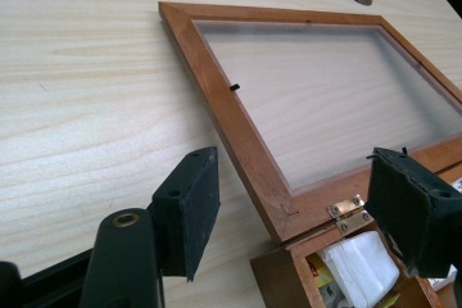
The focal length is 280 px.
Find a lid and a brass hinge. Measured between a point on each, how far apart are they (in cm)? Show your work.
Lid: pixel (324, 91), depth ≈ 25.6 cm
Brass hinge: pixel (350, 214), depth ≈ 14.6 cm
Gap in the image plane ≈ 9.0 cm
Depth gap = 25.6 − 14.6 = 11.0 cm
Distance = √(gap in the image plane² + depth gap²) = √(9.0² + 11.0²) = 14.2 cm
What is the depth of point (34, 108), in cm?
15.3
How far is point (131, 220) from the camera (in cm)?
6.6
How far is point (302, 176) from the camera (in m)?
0.203
